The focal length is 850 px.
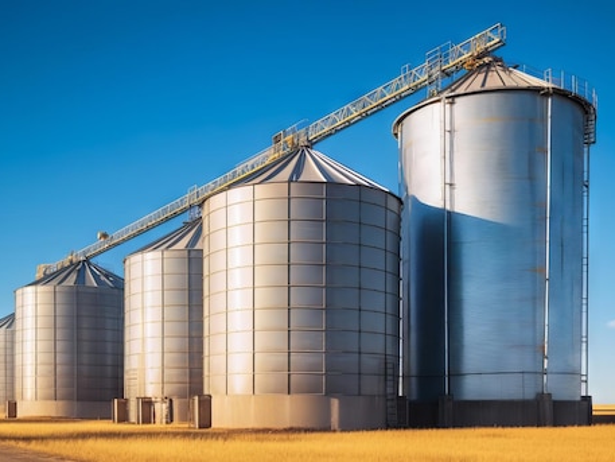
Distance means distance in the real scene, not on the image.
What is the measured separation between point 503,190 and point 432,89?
398 inches

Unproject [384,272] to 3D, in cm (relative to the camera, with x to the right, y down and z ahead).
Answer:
(466, 253, 5180)

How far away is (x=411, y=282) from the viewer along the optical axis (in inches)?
2311

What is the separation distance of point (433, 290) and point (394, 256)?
4.99 metres

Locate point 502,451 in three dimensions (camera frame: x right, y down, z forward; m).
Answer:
(7.38, 8.35, 32.23)

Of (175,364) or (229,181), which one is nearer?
(175,364)

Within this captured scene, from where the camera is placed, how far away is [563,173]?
56072 millimetres

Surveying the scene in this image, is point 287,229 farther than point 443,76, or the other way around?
point 443,76

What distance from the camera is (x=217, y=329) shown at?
2030 inches

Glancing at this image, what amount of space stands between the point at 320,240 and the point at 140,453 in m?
20.0

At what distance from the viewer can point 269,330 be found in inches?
1923

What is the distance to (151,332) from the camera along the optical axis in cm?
6809

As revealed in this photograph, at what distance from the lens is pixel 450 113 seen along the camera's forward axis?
57.0 meters

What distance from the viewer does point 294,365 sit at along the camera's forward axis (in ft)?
158

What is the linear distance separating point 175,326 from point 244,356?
60.9ft

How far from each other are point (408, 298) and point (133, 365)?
24720mm

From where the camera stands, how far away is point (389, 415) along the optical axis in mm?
51675

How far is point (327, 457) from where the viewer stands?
30648 mm

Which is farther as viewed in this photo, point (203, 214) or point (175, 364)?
point (175, 364)

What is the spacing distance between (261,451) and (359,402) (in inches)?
679

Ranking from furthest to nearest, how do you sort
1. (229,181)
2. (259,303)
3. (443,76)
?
(229,181) → (443,76) → (259,303)

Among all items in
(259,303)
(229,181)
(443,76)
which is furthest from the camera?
(229,181)

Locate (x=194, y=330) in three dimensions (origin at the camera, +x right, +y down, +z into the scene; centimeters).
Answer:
(-874, 770, 6628)
